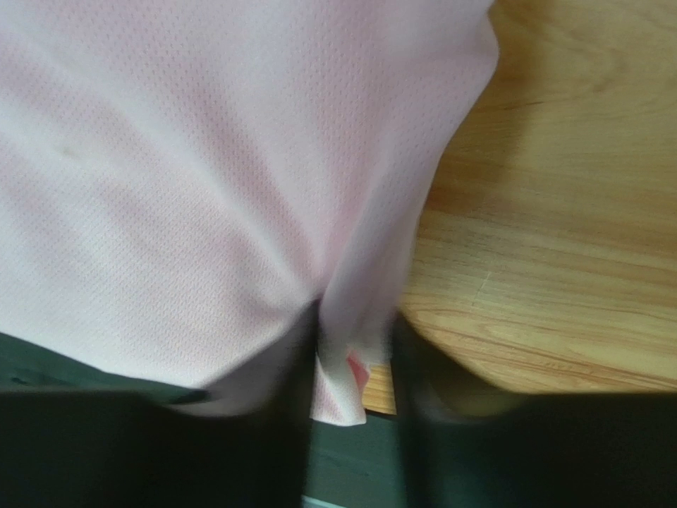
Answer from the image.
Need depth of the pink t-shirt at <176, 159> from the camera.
around 13.3 centimeters
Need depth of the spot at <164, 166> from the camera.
around 13.7 centimeters
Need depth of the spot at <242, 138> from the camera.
around 12.3 centimeters
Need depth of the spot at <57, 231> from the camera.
around 16.2 centimeters
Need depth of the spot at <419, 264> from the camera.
around 14.7 centimeters
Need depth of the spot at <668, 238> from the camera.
around 11.7 centimeters
